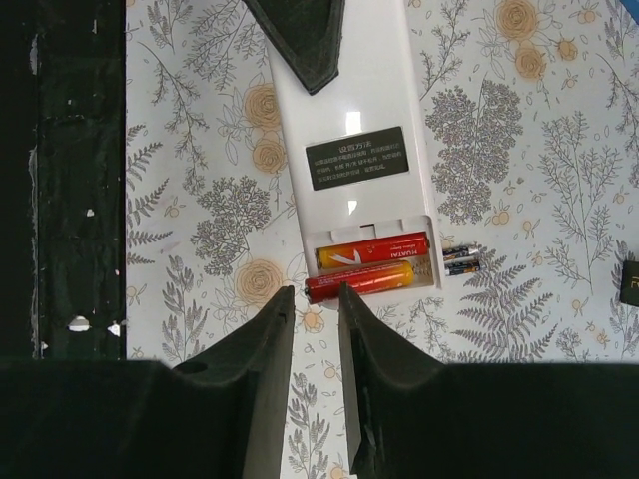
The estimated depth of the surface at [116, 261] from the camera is 0.32 m.
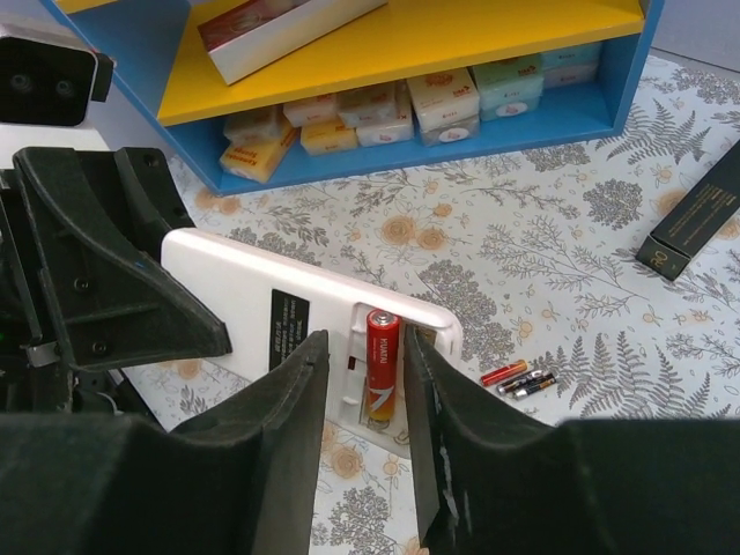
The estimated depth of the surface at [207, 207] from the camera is 0.62 m.
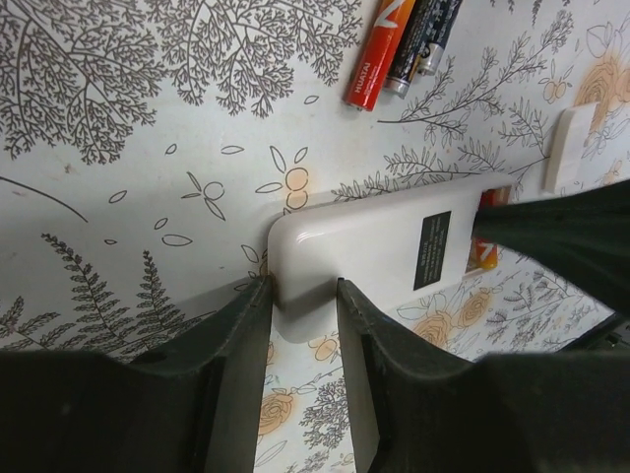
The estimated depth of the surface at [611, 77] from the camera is 0.22 m.
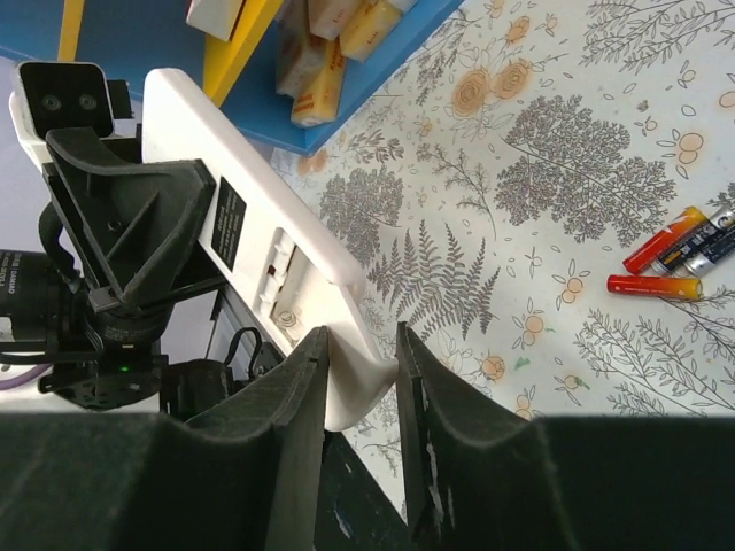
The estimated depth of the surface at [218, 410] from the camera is 0.08 m.
